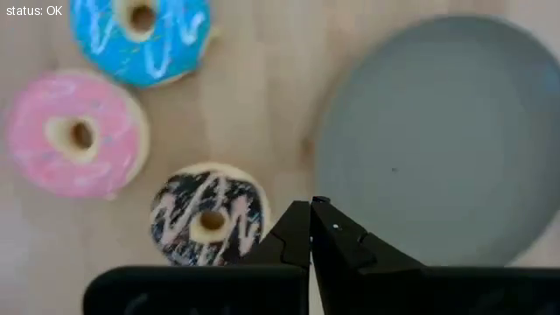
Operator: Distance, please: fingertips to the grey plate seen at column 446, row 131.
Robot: 189mm
